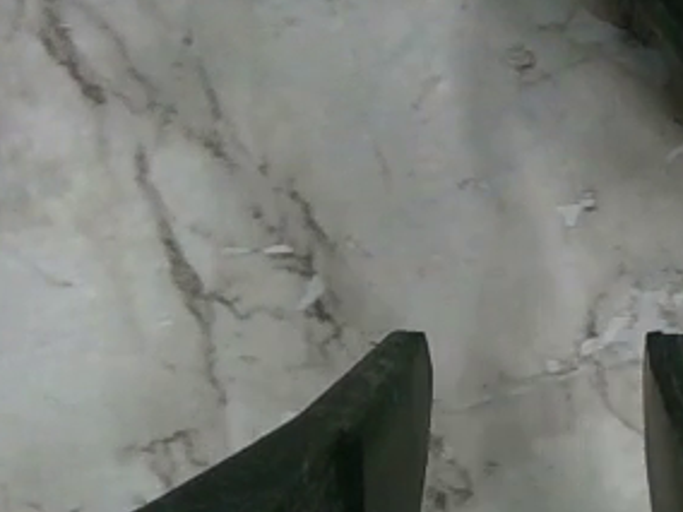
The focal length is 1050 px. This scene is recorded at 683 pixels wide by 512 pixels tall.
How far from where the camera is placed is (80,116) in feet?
0.652

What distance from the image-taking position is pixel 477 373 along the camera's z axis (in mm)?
192

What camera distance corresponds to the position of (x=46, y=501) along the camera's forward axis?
0.195 m

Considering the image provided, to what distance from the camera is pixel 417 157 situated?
19.5 cm

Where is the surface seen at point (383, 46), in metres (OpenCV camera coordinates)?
(0.008, -0.039, 0.196)

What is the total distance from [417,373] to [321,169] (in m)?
0.067

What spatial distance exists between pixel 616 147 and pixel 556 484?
64 mm

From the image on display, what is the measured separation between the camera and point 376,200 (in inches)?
7.68

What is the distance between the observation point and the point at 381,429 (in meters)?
0.112

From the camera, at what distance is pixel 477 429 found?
0.630 ft

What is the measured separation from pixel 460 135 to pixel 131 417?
7.6cm

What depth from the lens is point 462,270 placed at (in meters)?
0.194

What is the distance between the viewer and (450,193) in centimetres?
19.4

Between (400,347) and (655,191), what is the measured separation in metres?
0.079

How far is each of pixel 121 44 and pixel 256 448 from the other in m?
0.114

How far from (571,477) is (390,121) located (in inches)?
2.91

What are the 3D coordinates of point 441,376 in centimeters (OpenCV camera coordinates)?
(1.9, 2.2, 19.3)

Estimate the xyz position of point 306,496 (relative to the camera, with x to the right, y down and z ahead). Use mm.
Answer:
(-2, 20, 91)
